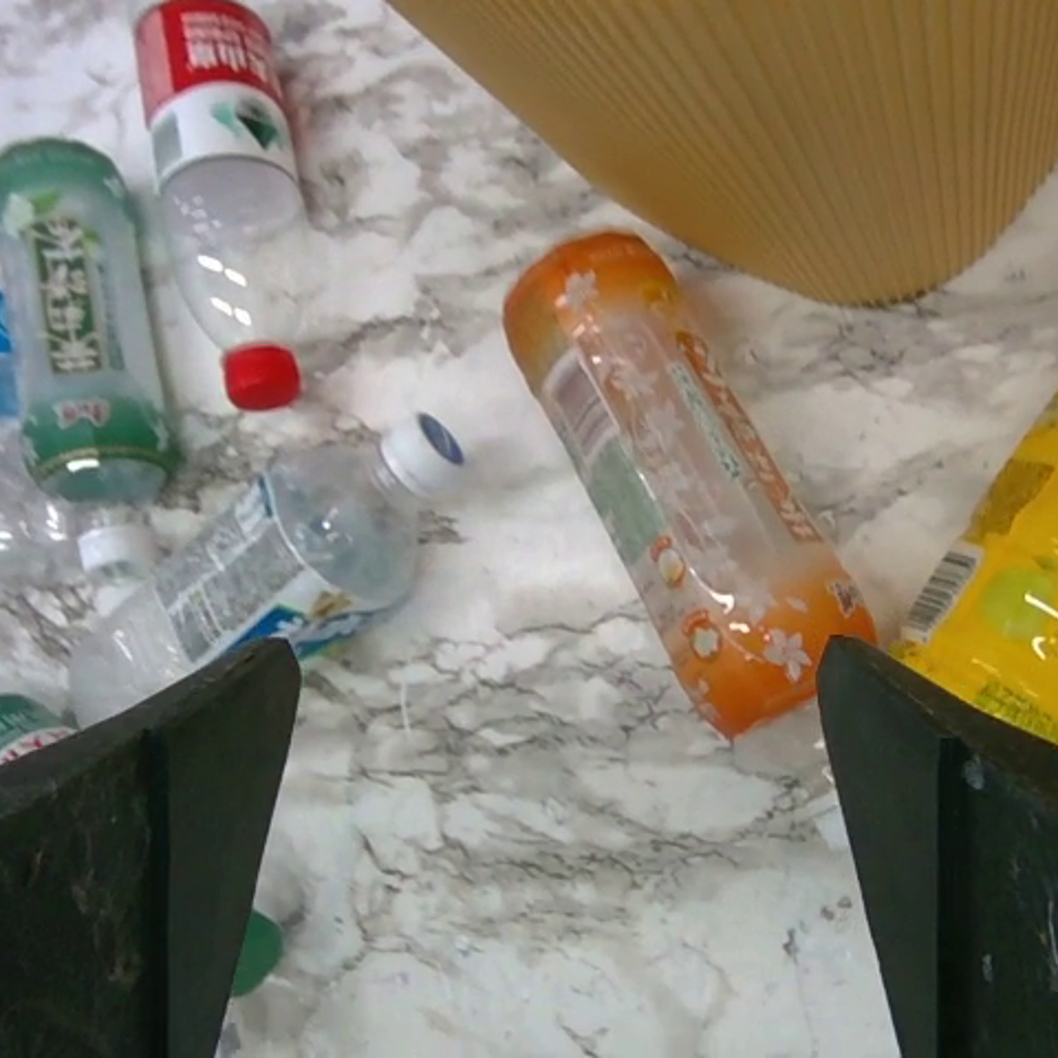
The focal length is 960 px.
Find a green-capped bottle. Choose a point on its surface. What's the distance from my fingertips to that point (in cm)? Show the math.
Where the fingertips would meet: at (551, 653), depth ≈ 14.9 cm
Green-capped bottle: at (98, 435), depth ≈ 42.5 cm
Forward = object depth - fingertip depth = 42.5 - 14.9 = 27.6 cm
Right of the fingertips ≈ -21.6 cm
Down from the fingertips ≈ -6.3 cm
Distance = √(forward² + right² + down²) = √(27.6² + (-21.6)² + (-6.3)²) = 35.6 cm
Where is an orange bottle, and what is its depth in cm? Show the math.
Pixel: (728, 556)
Opposite edges: (545, 256), (808, 702)
Size in the image = √((808 - 545)² + (702 - 256)²) = 518 px
Physical size ≈ 17.2 cm
Depth = focal length × physical size / size in the image = 960 × 17.2 / 518 = 31.9 cm
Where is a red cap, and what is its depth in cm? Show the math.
Pixel: (261, 364)
Opposite edges: (223, 375), (298, 375)
Size in the image = 298 - 223 = 75 px
Physical size ≈ 3.1 cm
Depth = focal length × physical size / size in the image = 960 × 3.1 / 75 = 39.7 cm
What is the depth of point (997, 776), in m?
0.09
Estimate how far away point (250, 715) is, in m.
0.13
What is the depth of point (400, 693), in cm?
40.6
